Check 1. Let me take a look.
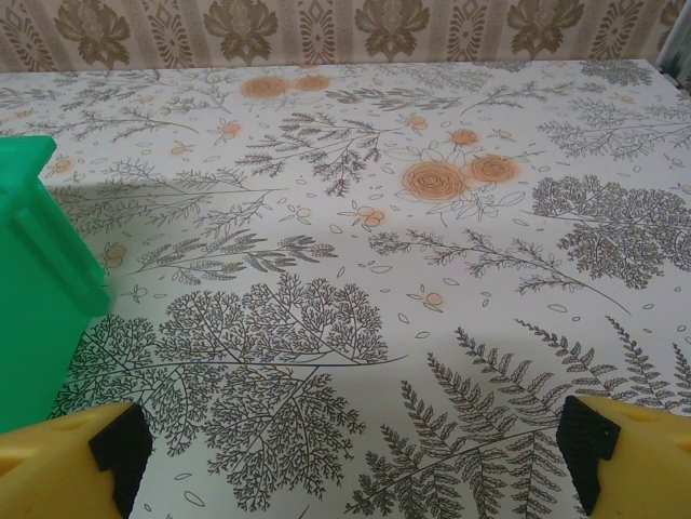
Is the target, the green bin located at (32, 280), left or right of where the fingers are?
left

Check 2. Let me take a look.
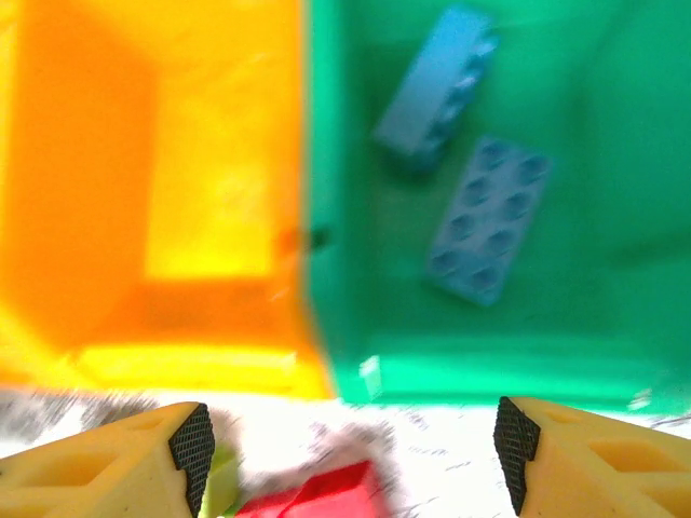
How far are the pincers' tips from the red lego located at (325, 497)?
0.089 m

